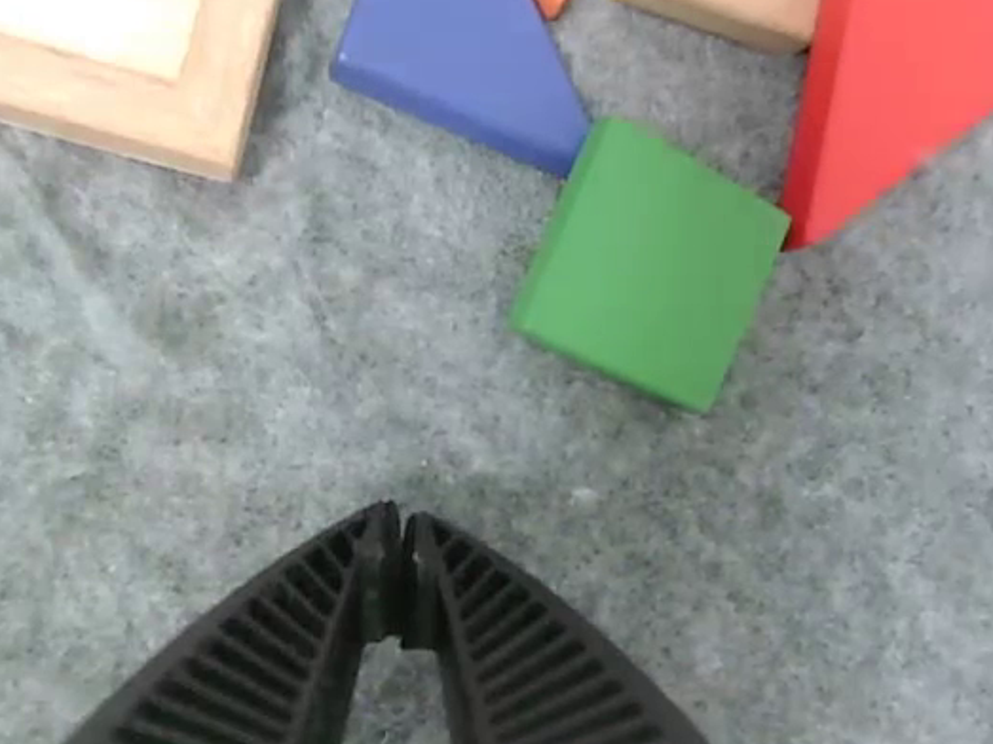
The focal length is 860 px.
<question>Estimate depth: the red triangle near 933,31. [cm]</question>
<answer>14.2 centimetres</answer>
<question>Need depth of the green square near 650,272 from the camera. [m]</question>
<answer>0.129 metres</answer>
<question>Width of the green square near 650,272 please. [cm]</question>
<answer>3.4 centimetres</answer>
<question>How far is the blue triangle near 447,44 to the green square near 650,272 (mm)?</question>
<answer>48 millimetres</answer>
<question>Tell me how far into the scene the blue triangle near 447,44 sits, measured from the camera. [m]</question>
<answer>0.135 metres</answer>
